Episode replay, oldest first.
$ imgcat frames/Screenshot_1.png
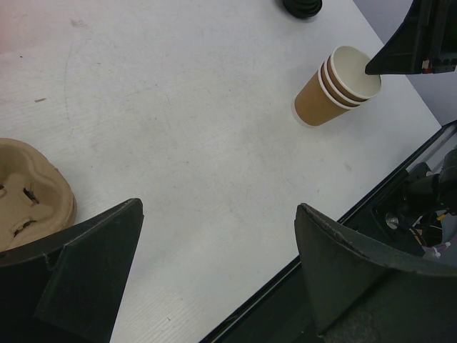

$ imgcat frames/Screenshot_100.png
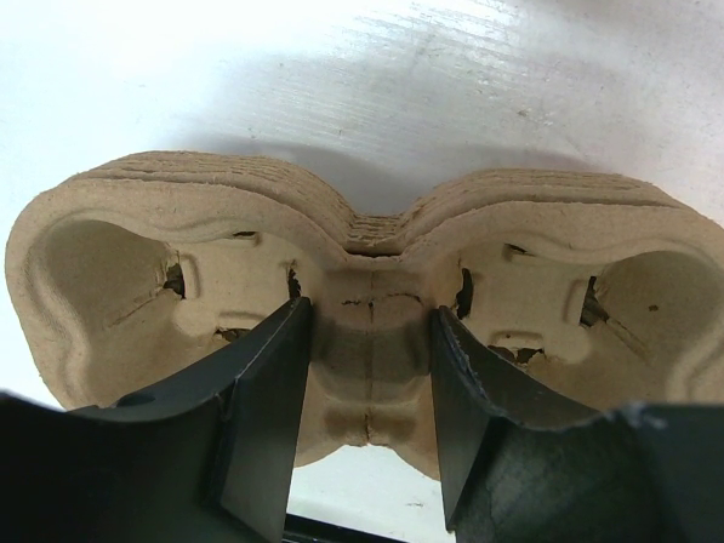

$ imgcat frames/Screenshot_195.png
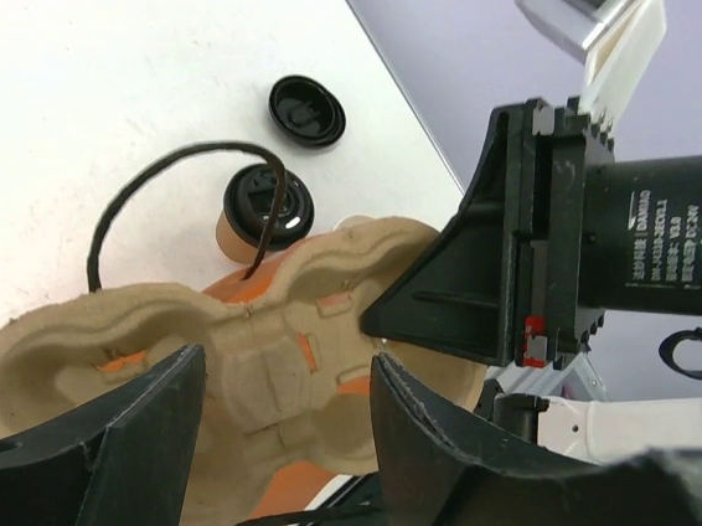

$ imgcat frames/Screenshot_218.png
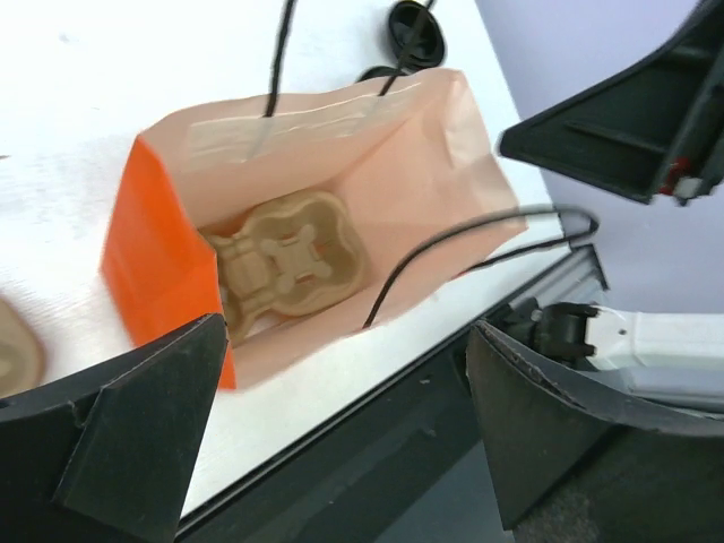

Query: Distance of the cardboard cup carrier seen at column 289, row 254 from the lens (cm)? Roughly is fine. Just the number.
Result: 43
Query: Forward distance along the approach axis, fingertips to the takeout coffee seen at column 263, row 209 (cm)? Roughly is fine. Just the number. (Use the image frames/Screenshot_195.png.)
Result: 27
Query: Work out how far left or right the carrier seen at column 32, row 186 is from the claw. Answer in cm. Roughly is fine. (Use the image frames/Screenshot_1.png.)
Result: left: 18
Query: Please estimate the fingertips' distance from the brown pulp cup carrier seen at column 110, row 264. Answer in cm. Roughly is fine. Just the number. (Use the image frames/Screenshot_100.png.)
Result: 9
